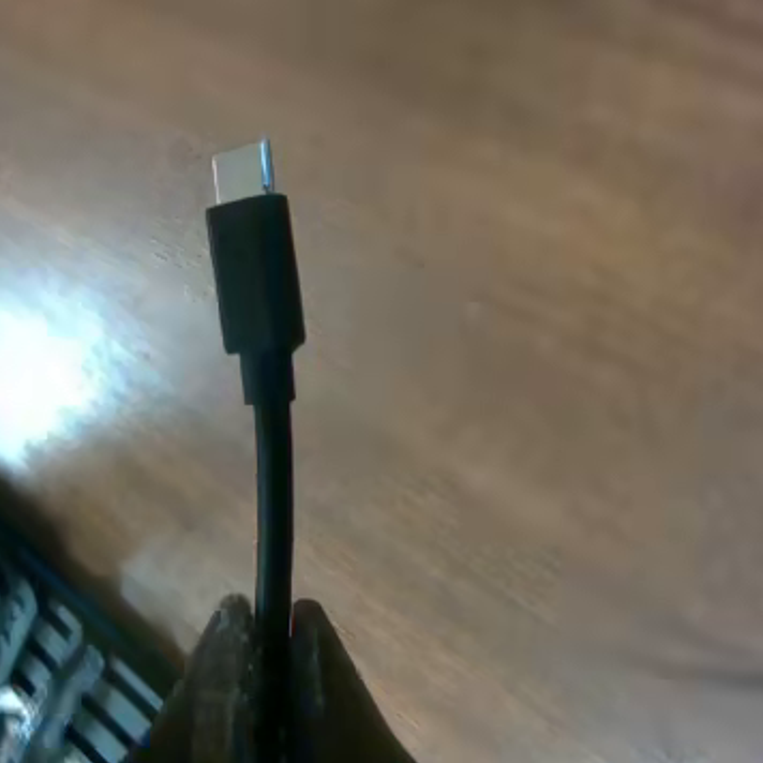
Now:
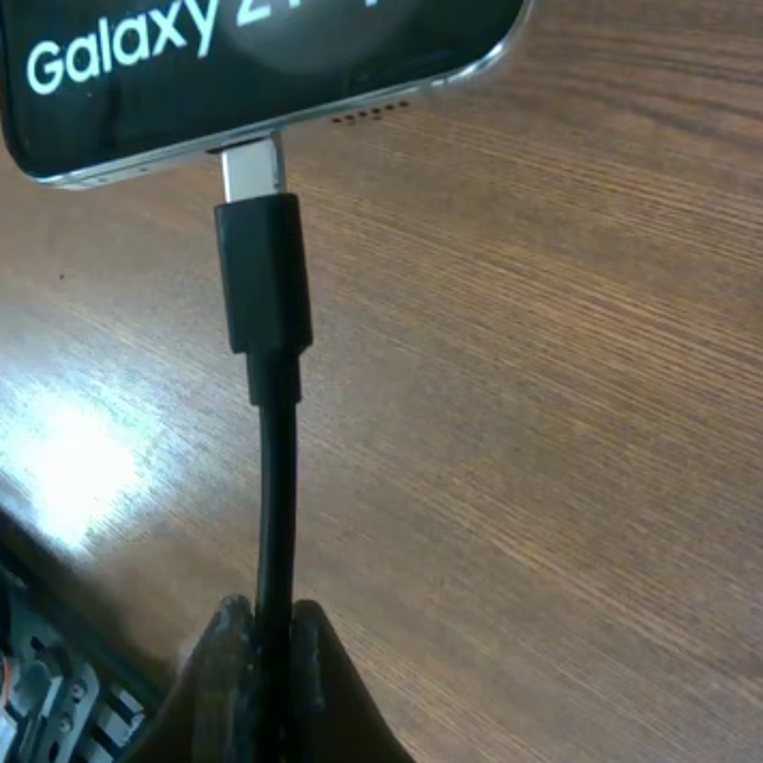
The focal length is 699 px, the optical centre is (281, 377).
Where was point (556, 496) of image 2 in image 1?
[516, 415]
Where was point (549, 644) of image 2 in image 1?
[500, 566]
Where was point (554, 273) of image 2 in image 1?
[529, 174]
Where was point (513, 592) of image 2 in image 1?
[465, 514]
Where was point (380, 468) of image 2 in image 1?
[333, 382]
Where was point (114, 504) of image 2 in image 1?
[53, 416]
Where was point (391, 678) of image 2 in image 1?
[336, 598]
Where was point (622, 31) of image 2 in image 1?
out of view
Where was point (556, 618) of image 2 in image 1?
[508, 540]
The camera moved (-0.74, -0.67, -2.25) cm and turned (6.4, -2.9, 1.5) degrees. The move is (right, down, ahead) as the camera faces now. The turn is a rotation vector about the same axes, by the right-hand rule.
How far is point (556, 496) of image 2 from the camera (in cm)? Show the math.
Match in image 1: (516, 415)
Lens distortion: small
Without the rotation = (516, 415) rotated by (-6.4, 2.9, -1.5) degrees = (561, 489)
Parallax in y = 489 - 496 = -7 px, too small to triangulate
Depth by eye ~ 27.1 cm
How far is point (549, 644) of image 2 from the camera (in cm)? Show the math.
Match in image 1: (500, 566)
Lens distortion: small
Without the rotation = (500, 566) rotated by (-6.4, 2.9, -1.5) degrees = (555, 650)
Parallax in x = 555 - 549 = 6 px, too small to triangulate
Depth by eye ~ 26.6 cm
